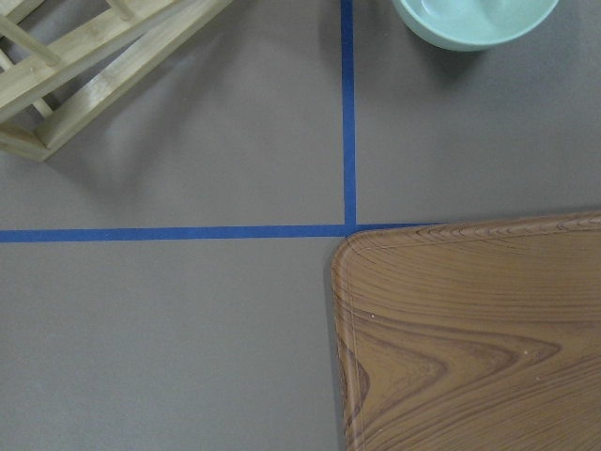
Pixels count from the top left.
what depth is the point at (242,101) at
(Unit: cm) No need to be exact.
About 37 cm from the camera.
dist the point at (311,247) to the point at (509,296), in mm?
roughly 171 mm
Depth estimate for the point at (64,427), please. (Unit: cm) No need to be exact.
Estimated at 37 cm.
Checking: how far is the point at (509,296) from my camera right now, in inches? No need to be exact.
Roughly 14 in.
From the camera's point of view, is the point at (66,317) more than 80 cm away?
No.
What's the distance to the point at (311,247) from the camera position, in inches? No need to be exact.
I'd estimate 15 in.
